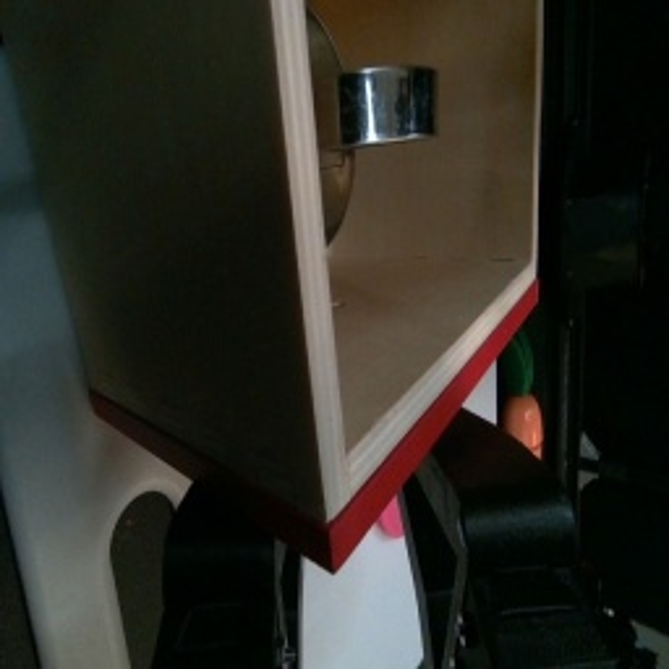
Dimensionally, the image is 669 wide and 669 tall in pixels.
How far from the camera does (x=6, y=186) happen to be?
4.01 inches

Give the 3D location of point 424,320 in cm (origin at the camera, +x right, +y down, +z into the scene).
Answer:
(2.2, -0.3, 9.8)

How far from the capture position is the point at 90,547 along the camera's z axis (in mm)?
124

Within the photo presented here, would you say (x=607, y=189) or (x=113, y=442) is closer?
(x=113, y=442)

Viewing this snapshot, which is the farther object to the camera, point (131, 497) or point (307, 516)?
point (131, 497)

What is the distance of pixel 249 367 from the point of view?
6.4 centimetres

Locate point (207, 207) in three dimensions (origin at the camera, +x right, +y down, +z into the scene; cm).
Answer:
(-1.9, -1.4, 6.1)

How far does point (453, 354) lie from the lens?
0.086m

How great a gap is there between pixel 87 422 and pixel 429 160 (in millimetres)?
120

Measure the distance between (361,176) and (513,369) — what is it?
27.5 centimetres

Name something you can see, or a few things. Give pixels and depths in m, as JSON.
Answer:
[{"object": "drawer", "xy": [432, 262], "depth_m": 0.130}]

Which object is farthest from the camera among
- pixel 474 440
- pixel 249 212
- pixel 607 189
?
pixel 607 189

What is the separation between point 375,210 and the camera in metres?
0.140

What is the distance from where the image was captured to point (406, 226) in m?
0.135

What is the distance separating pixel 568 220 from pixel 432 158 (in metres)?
0.386

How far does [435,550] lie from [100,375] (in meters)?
0.096

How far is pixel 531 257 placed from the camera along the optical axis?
0.376 feet

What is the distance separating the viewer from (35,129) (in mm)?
98
